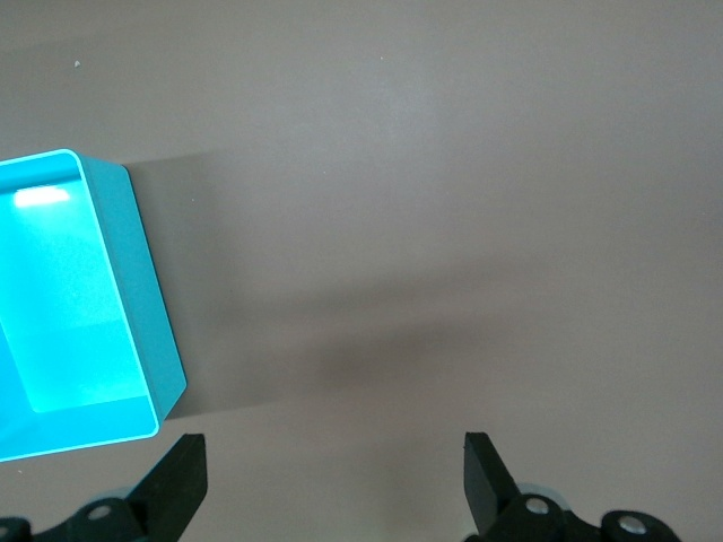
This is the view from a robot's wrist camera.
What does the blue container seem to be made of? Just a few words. Shiny, smooth plastic
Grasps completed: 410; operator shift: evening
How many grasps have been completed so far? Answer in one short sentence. So far, 410 grasps have been completed.
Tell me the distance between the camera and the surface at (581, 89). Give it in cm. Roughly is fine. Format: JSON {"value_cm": 50}
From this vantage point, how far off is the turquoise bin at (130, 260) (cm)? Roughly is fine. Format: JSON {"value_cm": 50}
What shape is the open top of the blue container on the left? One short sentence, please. It looks rectangular with rounded corners.
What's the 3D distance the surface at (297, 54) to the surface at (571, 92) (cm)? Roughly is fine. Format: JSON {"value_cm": 32}
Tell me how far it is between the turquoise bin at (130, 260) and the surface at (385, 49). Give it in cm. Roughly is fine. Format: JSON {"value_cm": 38}
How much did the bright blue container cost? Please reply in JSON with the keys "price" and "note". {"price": null, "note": "The photo can't show what the container cost."}
